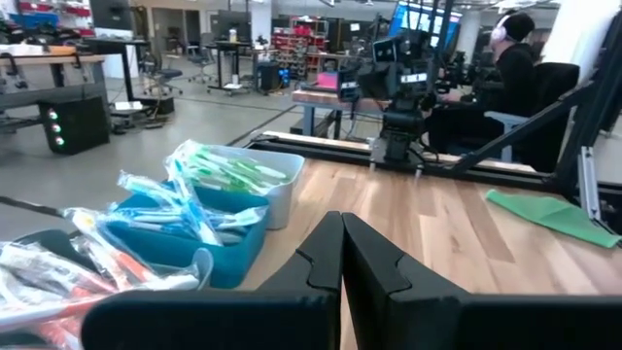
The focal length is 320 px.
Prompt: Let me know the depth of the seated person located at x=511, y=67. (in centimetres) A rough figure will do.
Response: 167cm

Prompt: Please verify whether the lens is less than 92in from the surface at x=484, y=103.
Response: yes

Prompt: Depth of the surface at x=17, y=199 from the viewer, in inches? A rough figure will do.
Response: 85in

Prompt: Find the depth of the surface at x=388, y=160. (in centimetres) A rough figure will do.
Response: 76cm

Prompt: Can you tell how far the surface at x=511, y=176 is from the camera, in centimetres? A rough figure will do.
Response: 74cm

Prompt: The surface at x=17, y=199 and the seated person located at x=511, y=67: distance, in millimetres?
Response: 3254mm

